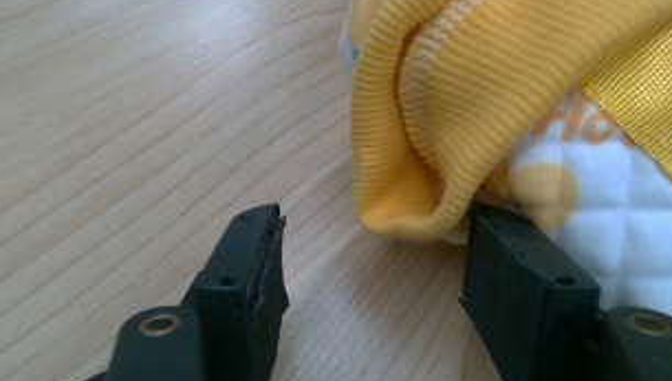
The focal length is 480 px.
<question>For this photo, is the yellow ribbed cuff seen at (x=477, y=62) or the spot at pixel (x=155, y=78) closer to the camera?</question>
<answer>the yellow ribbed cuff seen at (x=477, y=62)</answer>
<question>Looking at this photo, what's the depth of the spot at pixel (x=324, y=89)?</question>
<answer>17.0 cm</answer>
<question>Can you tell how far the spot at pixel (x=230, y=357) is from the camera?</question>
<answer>7.0 cm</answer>
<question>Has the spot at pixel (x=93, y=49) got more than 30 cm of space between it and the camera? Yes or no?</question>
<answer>no</answer>
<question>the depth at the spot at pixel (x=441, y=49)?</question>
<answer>9.7 cm</answer>
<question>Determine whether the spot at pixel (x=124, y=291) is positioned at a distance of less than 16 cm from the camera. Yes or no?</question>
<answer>yes</answer>
